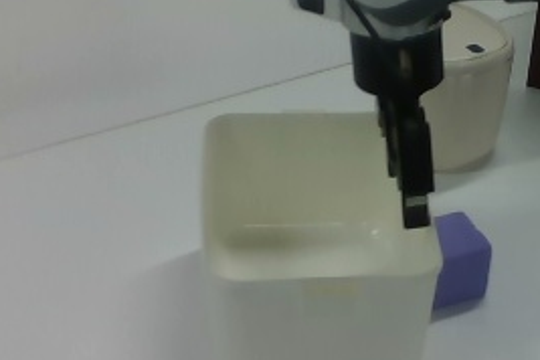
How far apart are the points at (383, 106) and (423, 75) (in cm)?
6.6
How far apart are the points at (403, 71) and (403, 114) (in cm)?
3.7
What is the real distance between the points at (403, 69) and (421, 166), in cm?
7.7
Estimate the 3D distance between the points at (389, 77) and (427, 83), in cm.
3.2
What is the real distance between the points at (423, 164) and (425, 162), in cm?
0.2
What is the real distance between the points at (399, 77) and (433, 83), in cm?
3.2
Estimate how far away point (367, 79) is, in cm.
97.4
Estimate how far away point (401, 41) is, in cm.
99.1
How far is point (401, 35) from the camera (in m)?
0.954
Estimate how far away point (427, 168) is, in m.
0.966
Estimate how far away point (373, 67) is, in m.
0.964
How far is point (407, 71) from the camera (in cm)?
96.3
